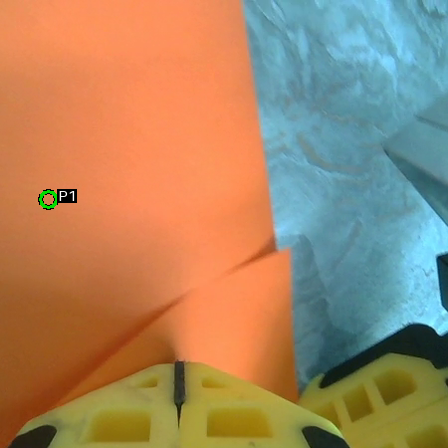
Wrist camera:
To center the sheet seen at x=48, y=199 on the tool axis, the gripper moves 2 centimetres to the left and 5 centimetres up.
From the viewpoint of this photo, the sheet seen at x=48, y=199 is 7 centimetres away.
